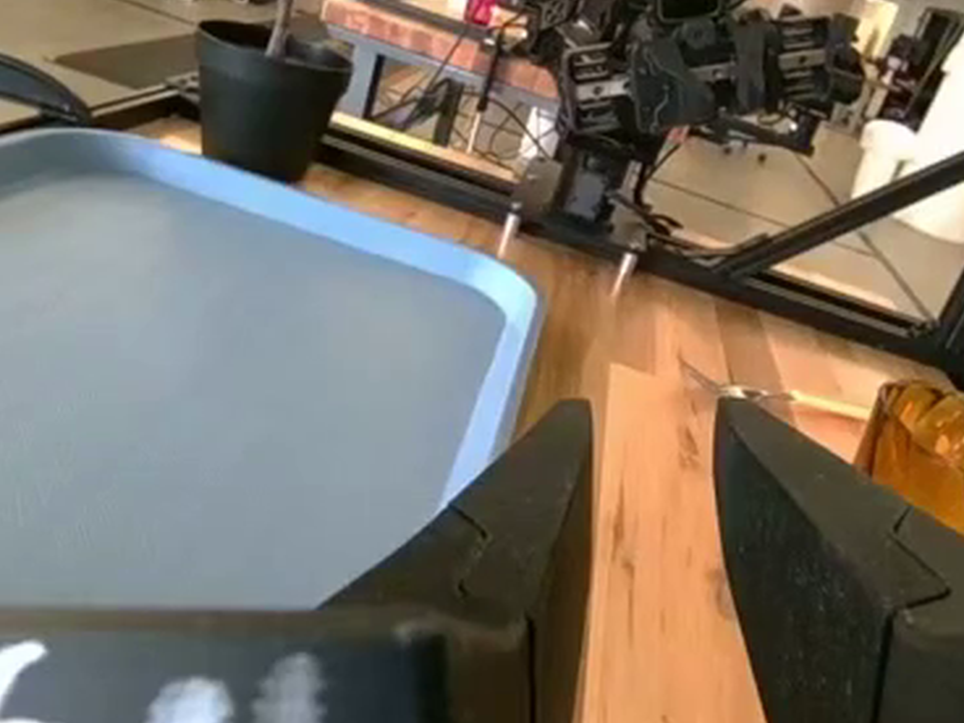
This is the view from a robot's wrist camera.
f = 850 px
(1) Distance from the jaw tips to the tray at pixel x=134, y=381 along the approach axis?
Solution: 24.9 cm.
(2) left or right for the tray
Solution: Left.
